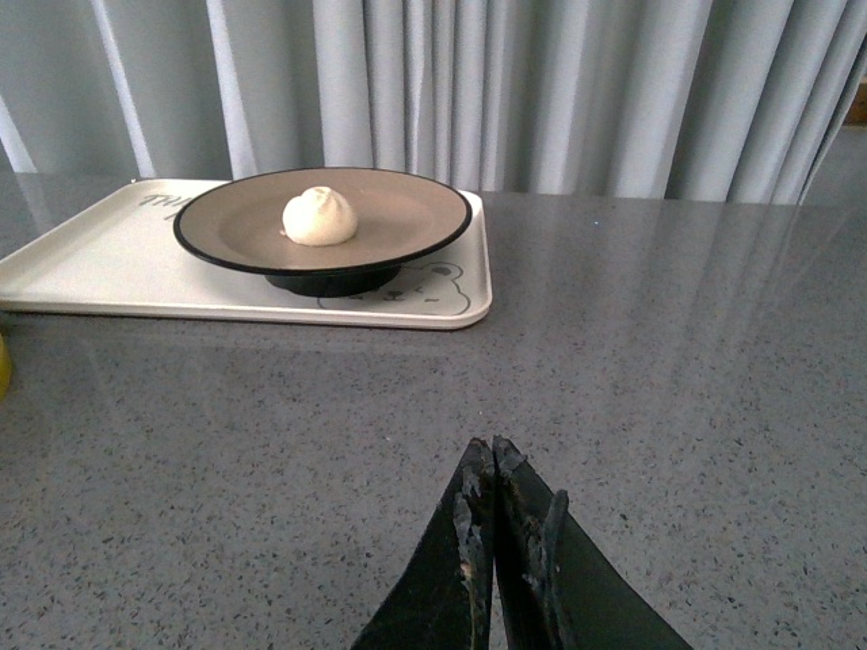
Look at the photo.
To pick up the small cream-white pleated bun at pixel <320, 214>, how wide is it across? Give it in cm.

5.9 cm, roughly.

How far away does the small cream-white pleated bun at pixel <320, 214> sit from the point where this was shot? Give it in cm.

41.8 cm.

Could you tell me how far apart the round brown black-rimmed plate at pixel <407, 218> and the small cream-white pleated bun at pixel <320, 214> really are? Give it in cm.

That's roughly 8.7 cm.

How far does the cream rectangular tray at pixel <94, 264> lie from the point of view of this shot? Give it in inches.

Looks like 17.9 in.

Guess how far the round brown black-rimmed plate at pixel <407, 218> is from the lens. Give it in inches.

It's 18.7 in away.

